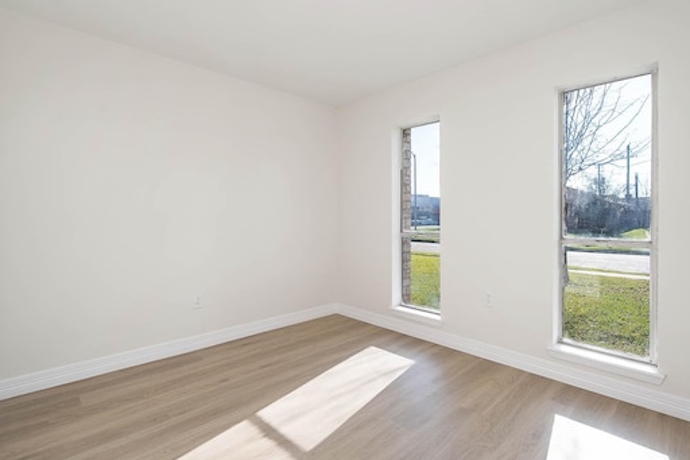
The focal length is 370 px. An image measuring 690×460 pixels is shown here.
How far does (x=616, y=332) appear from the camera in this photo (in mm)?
2705

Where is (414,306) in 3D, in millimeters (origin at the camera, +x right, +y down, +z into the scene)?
(798, 873, 4178)

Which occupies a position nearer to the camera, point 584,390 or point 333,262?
point 584,390

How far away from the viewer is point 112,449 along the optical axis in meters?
2.11

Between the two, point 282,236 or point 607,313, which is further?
point 282,236

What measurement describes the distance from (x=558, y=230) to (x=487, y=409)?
4.96 feet

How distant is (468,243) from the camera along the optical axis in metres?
3.45

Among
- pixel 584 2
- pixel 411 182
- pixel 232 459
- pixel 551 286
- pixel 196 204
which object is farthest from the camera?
pixel 411 182

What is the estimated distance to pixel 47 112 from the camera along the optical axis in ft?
9.22

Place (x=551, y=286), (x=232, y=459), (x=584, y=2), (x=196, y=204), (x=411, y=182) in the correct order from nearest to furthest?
(x=232, y=459) → (x=584, y=2) → (x=551, y=286) → (x=196, y=204) → (x=411, y=182)

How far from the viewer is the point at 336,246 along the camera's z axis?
16.1 feet

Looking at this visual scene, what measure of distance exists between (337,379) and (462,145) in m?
2.37

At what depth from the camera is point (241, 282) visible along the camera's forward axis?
3.97 m

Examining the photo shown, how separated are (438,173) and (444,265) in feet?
3.20

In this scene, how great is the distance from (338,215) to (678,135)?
11.3 ft

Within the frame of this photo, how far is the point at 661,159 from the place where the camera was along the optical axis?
2.35 metres

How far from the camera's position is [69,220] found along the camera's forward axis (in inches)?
115

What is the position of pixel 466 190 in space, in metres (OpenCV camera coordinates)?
(1.16, -0.37, 3.43)

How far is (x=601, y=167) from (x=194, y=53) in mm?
3537

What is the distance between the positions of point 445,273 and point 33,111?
143 inches

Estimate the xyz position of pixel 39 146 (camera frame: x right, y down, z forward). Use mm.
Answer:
(-2248, -619, 2785)

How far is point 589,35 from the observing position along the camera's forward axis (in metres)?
2.64
